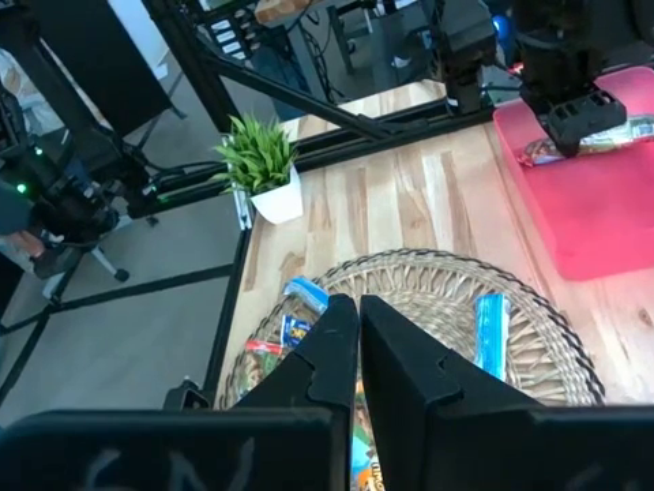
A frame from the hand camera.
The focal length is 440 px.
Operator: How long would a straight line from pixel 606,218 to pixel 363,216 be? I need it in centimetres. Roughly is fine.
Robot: Roughly 29 cm.
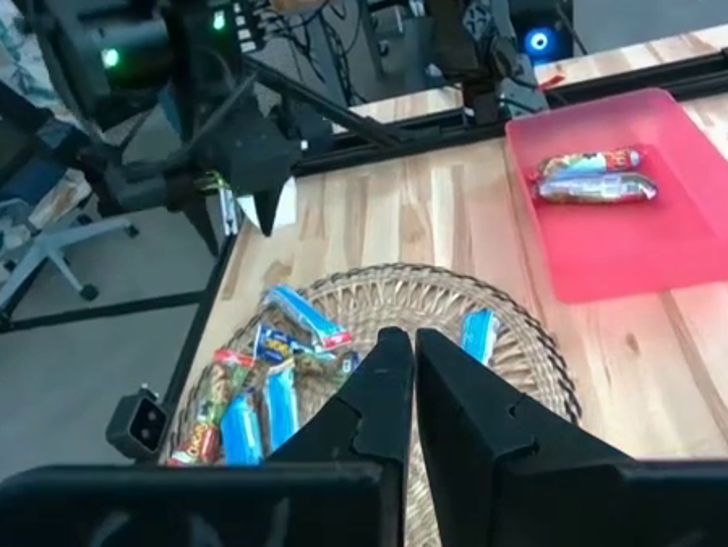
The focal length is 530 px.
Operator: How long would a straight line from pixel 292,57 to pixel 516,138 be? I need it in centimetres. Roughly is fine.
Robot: Roughly 131 cm.
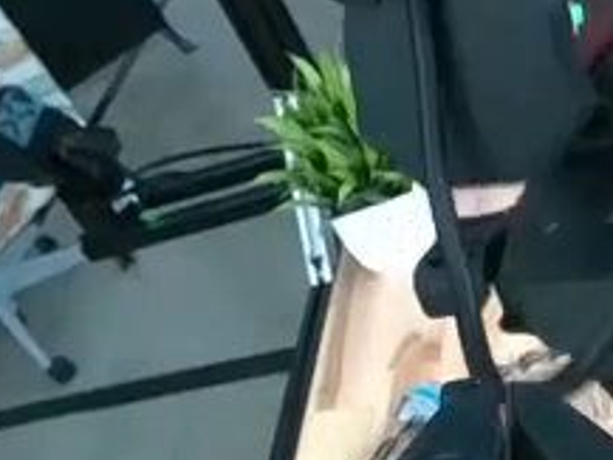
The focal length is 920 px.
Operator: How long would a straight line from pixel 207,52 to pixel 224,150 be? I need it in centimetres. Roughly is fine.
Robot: Roughly 243 cm.
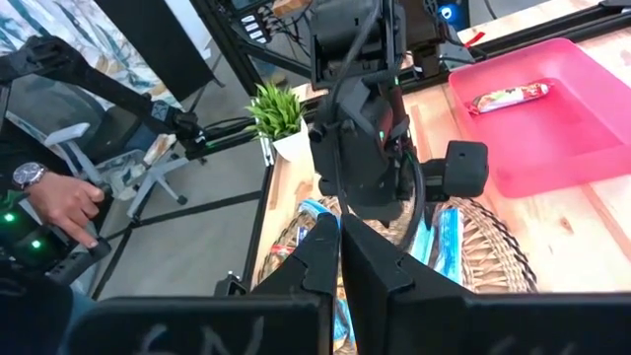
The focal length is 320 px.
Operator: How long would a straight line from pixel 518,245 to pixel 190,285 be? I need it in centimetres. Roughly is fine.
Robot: Roughly 161 cm.
